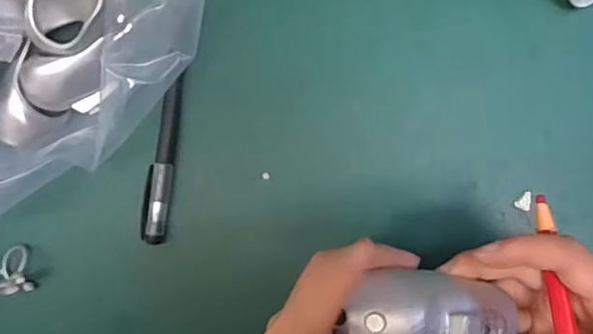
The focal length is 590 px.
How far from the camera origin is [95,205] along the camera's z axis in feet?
1.119

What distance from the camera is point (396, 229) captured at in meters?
0.332

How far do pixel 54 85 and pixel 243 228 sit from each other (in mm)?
123

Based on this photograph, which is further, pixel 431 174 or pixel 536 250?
pixel 431 174

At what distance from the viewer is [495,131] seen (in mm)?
323

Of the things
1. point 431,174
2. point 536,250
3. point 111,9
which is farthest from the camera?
point 431,174

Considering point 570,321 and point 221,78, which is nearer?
point 570,321

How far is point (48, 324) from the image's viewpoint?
0.347m

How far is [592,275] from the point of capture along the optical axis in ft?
0.740

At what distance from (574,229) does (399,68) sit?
0.136 metres

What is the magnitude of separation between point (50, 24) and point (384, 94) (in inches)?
7.13

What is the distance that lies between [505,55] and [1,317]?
1.043 feet

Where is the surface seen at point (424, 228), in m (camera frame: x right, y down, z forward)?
(0.074, 0.035, 0.330)

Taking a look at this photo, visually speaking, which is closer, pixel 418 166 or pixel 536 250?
pixel 536 250

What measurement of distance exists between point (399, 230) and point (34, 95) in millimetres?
206

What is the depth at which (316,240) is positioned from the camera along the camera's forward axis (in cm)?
33.7

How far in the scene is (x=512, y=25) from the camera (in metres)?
0.322

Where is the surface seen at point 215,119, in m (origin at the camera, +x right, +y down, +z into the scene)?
(-0.044, -0.027, 0.339)

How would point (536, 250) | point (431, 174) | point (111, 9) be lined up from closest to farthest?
point (536, 250), point (111, 9), point (431, 174)

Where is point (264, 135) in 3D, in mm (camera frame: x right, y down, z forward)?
(-17, -18, 339)

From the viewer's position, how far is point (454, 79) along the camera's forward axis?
328mm

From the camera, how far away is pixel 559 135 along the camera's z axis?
0.321 m

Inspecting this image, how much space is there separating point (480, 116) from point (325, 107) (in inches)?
3.47
